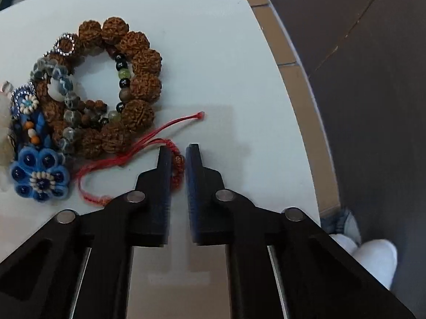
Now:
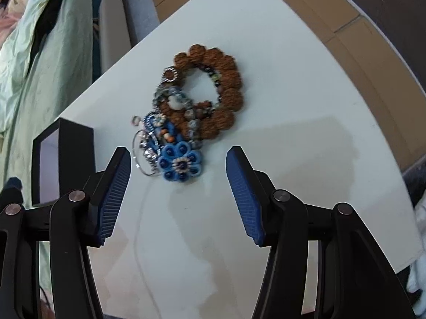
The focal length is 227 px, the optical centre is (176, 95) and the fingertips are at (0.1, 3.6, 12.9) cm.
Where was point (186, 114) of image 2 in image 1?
[65, 115]
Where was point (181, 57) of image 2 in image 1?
[90, 27]
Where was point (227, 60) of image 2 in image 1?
[152, 57]
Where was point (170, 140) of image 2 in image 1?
[34, 141]
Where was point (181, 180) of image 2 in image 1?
[38, 199]
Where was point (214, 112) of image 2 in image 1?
[106, 123]
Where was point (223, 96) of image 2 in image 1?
[126, 107]
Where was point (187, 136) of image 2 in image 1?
[57, 144]
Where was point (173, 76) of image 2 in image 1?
[70, 48]
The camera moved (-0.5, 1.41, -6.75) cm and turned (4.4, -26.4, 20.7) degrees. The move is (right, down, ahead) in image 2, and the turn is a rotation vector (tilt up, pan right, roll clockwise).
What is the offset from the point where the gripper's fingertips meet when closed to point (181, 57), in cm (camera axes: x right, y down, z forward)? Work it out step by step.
In image 1: (90, 27)
Lens distortion: too large to triangulate
Depth ≈ 22.1 cm
Right of the camera = (x - centre x) * depth / focal length = (181 - 176) * 22.1 / 227 = 0.5 cm
Down from the camera = (y - centre y) * depth / focal length = (57 - 95) * 22.1 / 227 = -3.7 cm
Offset = (right, down, depth) - fingertips = (0.5, -3.7, 22.1) - (0.1, 3.6, 12.9) = (0.4, -7.3, 9.2) cm
If I closed now, would that point be between the fingertips? no
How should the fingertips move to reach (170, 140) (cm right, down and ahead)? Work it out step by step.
In image 1: (34, 141)
Lens distortion: too large to triangulate
Depth ≈ 19.8 cm
Right of the camera = (x - centre x) * depth / focal length = (170 - 176) * 19.8 / 227 = -0.5 cm
Down from the camera = (y - centre y) * depth / focal length = (140 - 95) * 19.8 / 227 = 3.9 cm
Offset = (right, down, depth) - fingertips = (-0.5, 3.9, 19.8) - (0.1, 3.6, 12.9) = (-0.6, 0.3, 6.9) cm
If I closed now, would that point be between the fingertips? no
